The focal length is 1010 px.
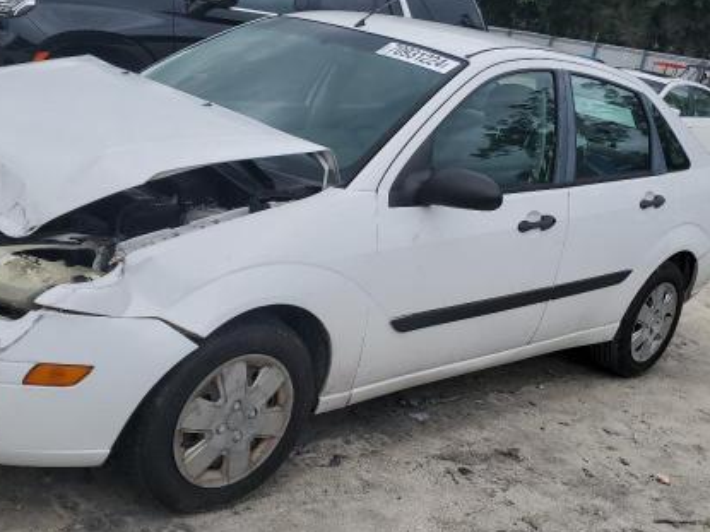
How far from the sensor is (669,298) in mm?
5616

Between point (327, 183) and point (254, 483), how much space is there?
1.10 metres

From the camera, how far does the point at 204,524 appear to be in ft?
11.1

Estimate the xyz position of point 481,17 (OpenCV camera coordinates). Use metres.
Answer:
(1.08, -2.12, 8.71)

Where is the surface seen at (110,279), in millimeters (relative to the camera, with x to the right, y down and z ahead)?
(-738, 41, 3019)

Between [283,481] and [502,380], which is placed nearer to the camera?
[283,481]

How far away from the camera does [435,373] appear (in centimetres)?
420

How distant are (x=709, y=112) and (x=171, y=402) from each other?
1224 centimetres

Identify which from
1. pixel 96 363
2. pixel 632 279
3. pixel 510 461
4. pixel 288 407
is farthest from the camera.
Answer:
pixel 632 279

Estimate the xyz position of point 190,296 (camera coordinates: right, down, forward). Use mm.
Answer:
(-510, 96, 3119)

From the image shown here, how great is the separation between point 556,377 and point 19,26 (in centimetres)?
422

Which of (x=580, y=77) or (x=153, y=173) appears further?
(x=580, y=77)

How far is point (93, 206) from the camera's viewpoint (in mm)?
3575

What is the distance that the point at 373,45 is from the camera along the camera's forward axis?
445 cm

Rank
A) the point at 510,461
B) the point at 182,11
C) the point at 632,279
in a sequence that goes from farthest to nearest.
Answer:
the point at 182,11 > the point at 632,279 > the point at 510,461

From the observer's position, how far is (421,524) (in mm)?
3663

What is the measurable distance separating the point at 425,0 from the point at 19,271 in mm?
5929

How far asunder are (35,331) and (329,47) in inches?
83.9

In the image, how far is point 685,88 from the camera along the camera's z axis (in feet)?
43.4

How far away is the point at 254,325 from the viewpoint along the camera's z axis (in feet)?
10.9

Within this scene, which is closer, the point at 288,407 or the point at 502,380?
the point at 288,407

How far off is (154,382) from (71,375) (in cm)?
27

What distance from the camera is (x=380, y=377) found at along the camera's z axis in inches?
155
